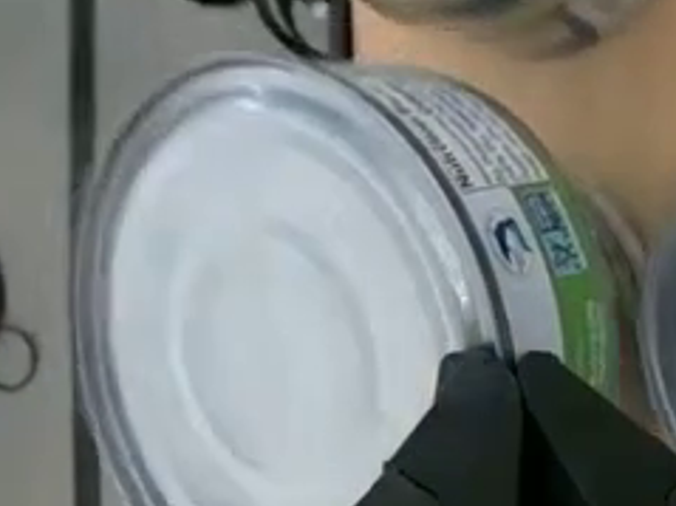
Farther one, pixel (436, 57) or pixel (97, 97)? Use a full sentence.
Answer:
Of the pair pixel (436, 57) and pixel (97, 97), the one farther out is pixel (97, 97).
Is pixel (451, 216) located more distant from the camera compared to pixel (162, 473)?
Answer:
No
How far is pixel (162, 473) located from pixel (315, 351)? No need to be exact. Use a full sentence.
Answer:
The straight-line distance between pixel (162, 473) and pixel (315, 351) is 0.04 m.
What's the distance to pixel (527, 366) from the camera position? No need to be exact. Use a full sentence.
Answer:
The depth of pixel (527, 366) is 0.10 m.
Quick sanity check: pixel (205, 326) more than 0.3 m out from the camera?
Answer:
No
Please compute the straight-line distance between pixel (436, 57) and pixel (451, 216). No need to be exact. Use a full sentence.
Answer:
Measured point to point, pixel (436, 57) and pixel (451, 216) are 0.15 m apart.
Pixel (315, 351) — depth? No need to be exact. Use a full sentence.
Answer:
The estimated depth of pixel (315, 351) from the camera is 0.13 m.
